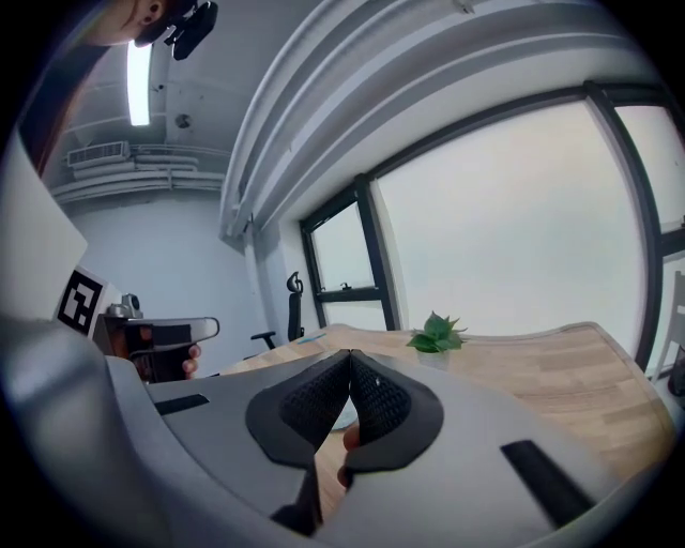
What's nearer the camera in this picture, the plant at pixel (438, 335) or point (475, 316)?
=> The plant at pixel (438, 335) is closer to the camera.
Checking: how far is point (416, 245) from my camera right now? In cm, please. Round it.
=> Approximately 99 centimetres.
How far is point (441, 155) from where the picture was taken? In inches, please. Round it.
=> Approximately 30 inches.
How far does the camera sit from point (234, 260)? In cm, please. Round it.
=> Point (234, 260) sits about 202 centimetres away.
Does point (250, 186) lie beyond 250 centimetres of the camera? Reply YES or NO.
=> NO
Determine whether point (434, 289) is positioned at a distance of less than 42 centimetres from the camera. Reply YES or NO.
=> NO
